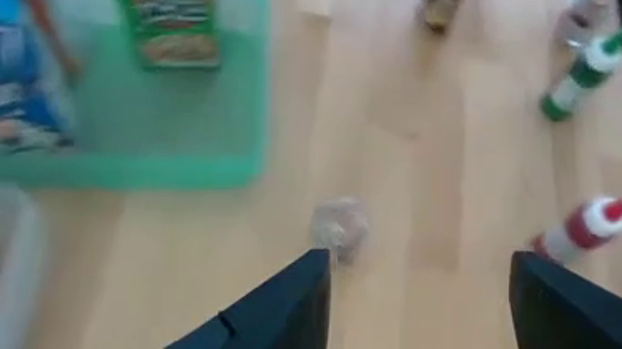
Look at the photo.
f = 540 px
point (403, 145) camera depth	49.3 centimetres
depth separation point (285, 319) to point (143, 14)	36.7 centimetres
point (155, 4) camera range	43.3 centimetres
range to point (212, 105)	49.3 centimetres
